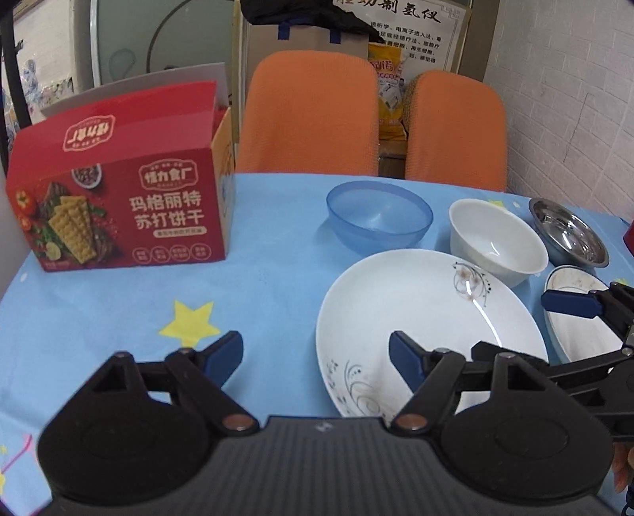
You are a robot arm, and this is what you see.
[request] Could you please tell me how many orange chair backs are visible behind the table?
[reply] Two orange chair backs
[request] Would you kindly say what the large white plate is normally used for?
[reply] Serving or eating food
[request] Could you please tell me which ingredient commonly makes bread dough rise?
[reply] Yeast
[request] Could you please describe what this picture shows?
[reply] A black gripper reaches over a table with a light blue cover holding a red box, several bowls and white plates, with orange chairs behind it.
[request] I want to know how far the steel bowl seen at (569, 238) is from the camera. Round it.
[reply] About 0.32 metres
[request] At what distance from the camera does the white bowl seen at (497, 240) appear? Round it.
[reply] About 0.29 metres
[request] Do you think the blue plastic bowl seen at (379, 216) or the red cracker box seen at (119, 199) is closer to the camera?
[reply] The red cracker box
